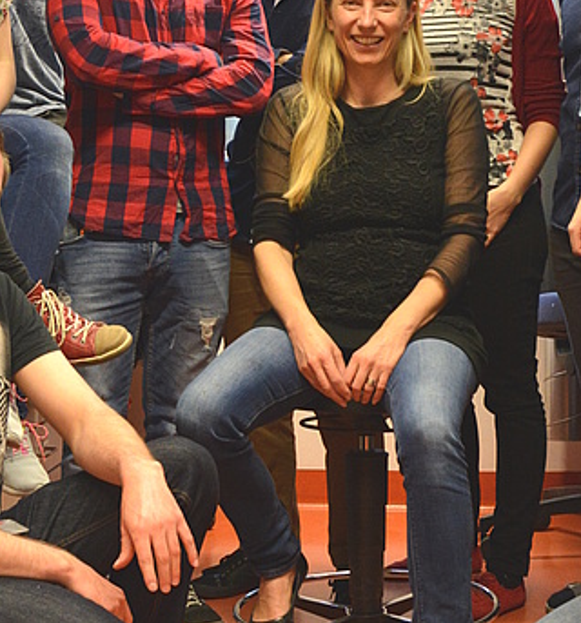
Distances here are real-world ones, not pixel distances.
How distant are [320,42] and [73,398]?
0.88 metres

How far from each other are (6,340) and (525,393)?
47.1 inches

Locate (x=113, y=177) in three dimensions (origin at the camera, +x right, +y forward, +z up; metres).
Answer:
(-0.36, 2.89, 0.27)

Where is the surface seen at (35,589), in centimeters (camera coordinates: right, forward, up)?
(-35, 197, -38)

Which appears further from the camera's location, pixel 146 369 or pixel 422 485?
pixel 146 369

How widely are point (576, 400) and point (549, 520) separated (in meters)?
0.41

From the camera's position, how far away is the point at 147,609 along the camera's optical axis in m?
2.15

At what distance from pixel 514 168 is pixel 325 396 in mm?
689

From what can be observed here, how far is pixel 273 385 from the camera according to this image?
2.47 m

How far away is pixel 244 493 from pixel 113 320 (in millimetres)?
537

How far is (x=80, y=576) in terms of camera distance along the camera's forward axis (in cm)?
201

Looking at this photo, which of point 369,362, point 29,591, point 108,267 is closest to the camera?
point 29,591

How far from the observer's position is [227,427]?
7.98 ft

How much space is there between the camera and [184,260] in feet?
9.65

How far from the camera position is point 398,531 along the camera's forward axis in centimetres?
389

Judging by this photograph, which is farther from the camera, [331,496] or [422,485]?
[331,496]

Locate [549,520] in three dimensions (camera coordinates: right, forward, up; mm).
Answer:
(699, 3831, -563)

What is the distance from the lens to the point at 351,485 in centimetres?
257

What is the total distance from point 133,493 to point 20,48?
132cm

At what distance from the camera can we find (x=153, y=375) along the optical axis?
9.86 feet

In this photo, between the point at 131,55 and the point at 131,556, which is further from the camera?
the point at 131,55

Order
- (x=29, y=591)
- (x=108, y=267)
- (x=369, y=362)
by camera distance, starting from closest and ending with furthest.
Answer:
(x=29, y=591), (x=369, y=362), (x=108, y=267)

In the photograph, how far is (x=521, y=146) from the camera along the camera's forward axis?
2.89m
